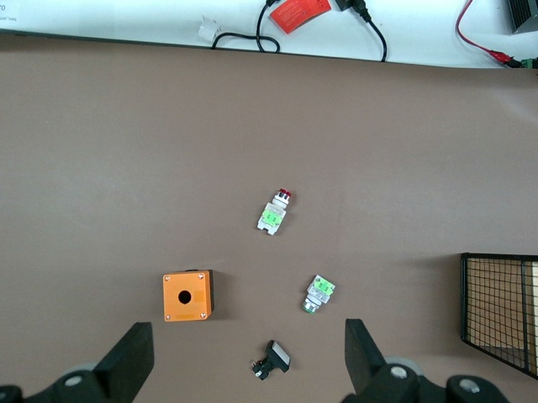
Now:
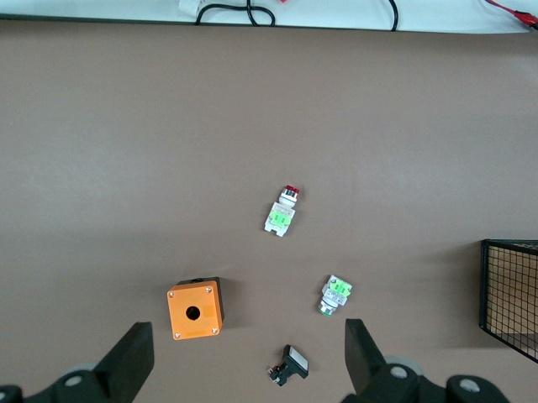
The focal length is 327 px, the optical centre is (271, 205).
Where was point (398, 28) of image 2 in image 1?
[387, 59]
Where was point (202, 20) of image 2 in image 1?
[217, 45]
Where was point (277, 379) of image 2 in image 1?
[259, 372]
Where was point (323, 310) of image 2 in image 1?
[307, 307]
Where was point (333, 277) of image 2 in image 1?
[318, 276]
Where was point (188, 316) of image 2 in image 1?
[180, 300]
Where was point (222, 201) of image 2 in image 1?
[221, 199]
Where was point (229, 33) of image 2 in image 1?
[239, 56]
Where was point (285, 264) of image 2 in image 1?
[274, 262]
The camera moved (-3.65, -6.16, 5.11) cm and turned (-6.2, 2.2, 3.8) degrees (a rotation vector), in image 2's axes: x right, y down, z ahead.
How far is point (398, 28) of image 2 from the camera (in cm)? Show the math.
Same point in image 1: (387, 59)
Lens distortion: small
Without the rotation = (387, 59) rotated by (6.2, -2.2, -3.8) degrees = (368, 9)
Disparity in x = 368 - 398 = -30 px
Pixels from centre = 368 - 271 = 97 px
Depth = (focal length × move right - pixels from centre × move ahead) / disparity = (327 × (-3.65) - 97 × 5.11) / (-30) = (-1193.55 - 495.67) / (-30) = -1689.22 / (-30) = 56.3 cm
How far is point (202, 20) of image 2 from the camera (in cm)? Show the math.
Same point in image 1: (217, 45)
Lens distortion: small
Without the rotation = (217, 45) rotated by (6.2, -2.2, -3.8) degrees = (188, 2)
Disparity in y = 2 - 20 = -18 px
Pixels from centre = 2 - 205 = -203 px
Depth = (focal length × move down - pixels from centre × move ahead) / disparity = (327 × (-6.16) - (-203) × 5.11) / (-18) = (-2014.32 - (-1037.33)) / (-18) = -976.99 / (-18) = 54.3 cm
